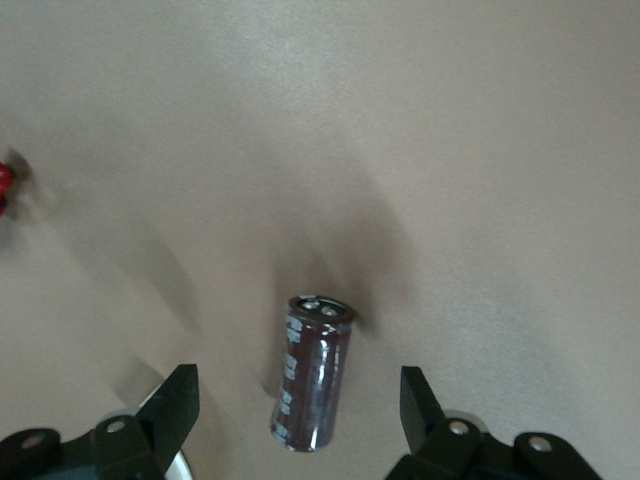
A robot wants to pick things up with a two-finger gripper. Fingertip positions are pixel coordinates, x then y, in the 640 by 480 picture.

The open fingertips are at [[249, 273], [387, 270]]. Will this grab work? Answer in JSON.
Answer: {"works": false, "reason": "misses"}

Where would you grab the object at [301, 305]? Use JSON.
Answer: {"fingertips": [[261, 355], [366, 373]]}

